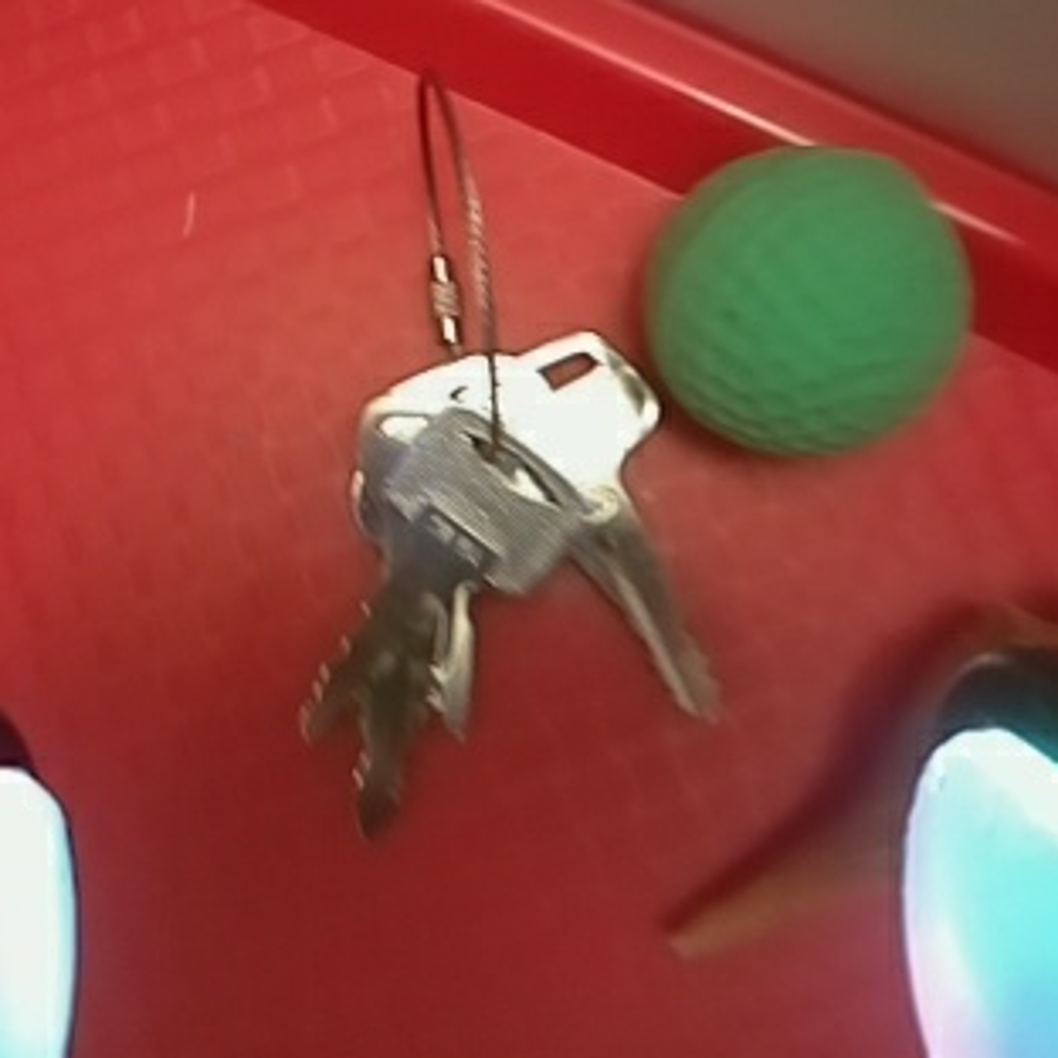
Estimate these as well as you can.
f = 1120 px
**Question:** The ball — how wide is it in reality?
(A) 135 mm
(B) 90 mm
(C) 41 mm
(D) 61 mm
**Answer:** C

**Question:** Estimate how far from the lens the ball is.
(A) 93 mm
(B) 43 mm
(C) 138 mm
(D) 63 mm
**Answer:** C

